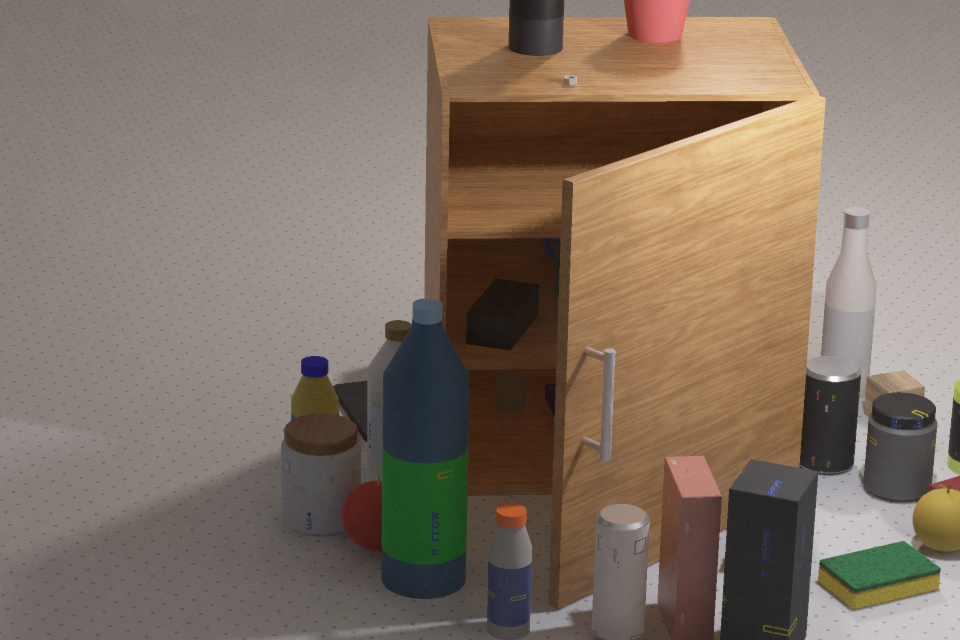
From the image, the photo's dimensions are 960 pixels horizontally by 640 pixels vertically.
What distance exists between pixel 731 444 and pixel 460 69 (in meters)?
0.496

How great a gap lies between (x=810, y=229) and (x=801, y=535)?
1.329 feet

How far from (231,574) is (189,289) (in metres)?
0.787

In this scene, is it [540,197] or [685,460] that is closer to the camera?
[685,460]

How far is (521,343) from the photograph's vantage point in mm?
3112

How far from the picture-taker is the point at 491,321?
121.52 inches

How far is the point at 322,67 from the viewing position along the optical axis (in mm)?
4530

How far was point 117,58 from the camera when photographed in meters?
4.552

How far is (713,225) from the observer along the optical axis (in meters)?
2.880

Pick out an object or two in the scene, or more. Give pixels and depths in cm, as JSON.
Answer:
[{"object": "bottle", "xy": [425, 461], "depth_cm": 283.9}, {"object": "block", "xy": [502, 314], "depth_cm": 308.8}]

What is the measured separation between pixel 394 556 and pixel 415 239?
1007 mm

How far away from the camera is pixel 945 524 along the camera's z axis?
9.791 feet

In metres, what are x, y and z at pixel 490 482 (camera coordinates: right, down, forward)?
(0.012, 0.181, 3.137)

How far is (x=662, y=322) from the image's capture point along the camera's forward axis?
2866 millimetres

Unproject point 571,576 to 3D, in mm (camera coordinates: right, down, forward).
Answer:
(94, 263, 2881)

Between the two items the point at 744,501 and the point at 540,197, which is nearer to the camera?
the point at 744,501

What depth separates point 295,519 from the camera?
9.904ft

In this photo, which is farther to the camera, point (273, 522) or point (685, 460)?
point (273, 522)
